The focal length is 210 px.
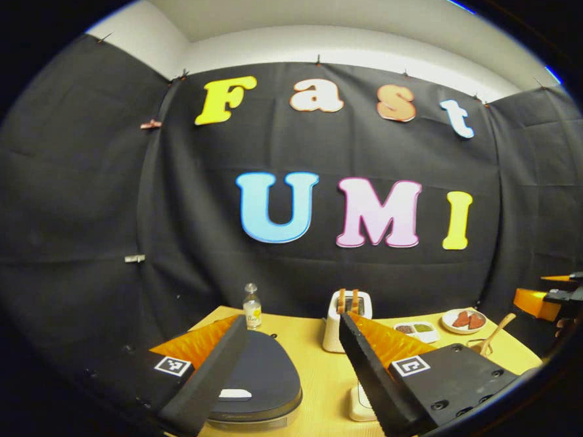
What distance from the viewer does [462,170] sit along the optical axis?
738 mm

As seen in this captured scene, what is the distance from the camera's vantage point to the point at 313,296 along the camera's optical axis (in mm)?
798

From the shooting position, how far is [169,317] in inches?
32.06

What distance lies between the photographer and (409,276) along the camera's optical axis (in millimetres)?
760

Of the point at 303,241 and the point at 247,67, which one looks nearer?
the point at 303,241

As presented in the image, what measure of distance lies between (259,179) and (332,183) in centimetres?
30.2

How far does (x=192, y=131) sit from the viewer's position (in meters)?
0.898

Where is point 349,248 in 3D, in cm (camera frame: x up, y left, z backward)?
(-13.2, -23.0, -79.6)

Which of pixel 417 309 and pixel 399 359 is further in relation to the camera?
pixel 417 309

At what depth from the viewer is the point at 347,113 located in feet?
2.725

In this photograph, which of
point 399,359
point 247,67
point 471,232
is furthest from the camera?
point 247,67

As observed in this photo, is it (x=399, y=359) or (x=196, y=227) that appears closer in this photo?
(x=399, y=359)

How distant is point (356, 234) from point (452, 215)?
478mm

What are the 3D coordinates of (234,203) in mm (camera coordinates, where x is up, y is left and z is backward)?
(72, 239, -855)

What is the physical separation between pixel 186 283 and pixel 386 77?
157.3 centimetres

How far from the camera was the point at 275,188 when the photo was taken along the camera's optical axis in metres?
0.842

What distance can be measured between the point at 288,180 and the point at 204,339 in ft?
2.577

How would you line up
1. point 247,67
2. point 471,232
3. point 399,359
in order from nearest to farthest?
point 399,359, point 471,232, point 247,67

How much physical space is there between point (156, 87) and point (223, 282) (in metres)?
1.281

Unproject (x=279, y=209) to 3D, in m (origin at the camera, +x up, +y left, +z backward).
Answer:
(0.042, 0.047, -0.836)

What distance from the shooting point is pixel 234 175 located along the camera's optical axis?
86.2cm

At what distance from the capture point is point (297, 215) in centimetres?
82.6

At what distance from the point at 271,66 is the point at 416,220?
46.46 inches
